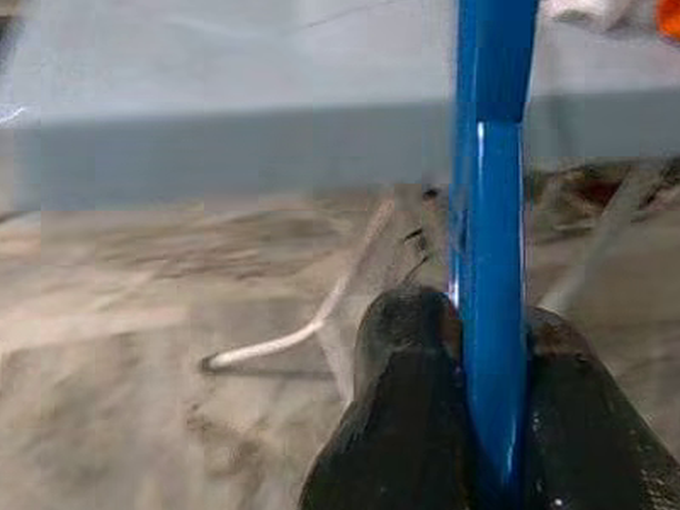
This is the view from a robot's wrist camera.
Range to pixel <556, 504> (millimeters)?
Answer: About 57 millimeters from the camera.
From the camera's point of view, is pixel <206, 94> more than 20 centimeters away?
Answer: Yes
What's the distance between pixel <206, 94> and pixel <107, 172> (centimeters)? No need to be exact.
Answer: They're about 5 centimeters apart.
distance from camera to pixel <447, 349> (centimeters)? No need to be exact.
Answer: The camera is 8 centimeters from pixel <447, 349>.
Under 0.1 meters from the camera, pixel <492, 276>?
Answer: Yes
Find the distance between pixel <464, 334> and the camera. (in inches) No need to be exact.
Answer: Its depth is about 3 inches.
